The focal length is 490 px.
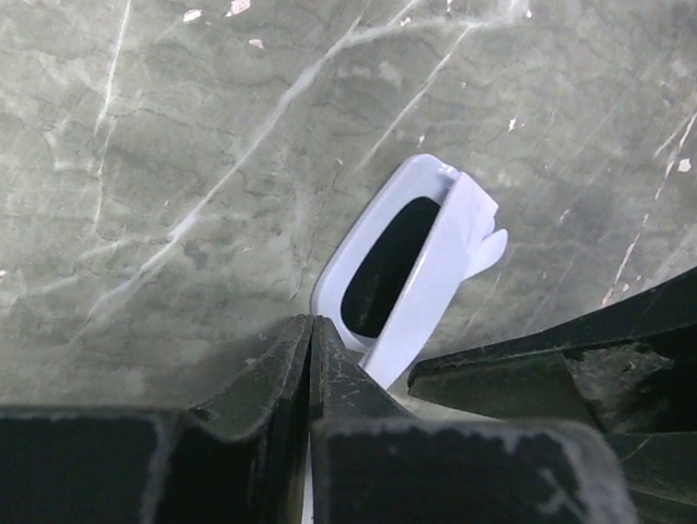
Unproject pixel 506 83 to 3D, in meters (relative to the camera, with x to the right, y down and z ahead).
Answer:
(0.054, -0.061, 0.170)

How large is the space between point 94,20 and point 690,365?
17.3 cm

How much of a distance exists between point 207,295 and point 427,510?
122mm

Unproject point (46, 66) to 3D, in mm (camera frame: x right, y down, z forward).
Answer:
(-71, -46, 112)

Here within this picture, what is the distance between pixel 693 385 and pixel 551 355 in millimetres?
39

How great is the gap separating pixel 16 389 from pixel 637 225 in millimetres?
241

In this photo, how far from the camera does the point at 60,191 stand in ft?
0.39

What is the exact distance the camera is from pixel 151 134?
12.5 cm

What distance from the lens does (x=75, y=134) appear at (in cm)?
11.7

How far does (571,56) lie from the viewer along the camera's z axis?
7.06 inches

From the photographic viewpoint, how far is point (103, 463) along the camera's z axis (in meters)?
0.03

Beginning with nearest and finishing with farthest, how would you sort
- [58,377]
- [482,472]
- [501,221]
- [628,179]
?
[482,472], [58,377], [501,221], [628,179]

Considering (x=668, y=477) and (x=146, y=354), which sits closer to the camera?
(x=668, y=477)

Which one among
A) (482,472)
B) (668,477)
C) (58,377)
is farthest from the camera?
(58,377)

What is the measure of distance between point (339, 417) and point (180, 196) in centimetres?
8.3

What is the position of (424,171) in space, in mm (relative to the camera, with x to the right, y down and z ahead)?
(24, -29, 160)

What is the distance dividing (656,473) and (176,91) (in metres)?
0.14

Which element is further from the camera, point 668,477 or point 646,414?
point 646,414

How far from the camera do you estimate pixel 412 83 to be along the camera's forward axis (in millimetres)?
154

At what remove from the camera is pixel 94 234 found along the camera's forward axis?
0.12 m

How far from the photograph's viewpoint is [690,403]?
0.459ft

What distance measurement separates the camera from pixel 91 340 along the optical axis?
5.16 inches

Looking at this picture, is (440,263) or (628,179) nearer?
(440,263)
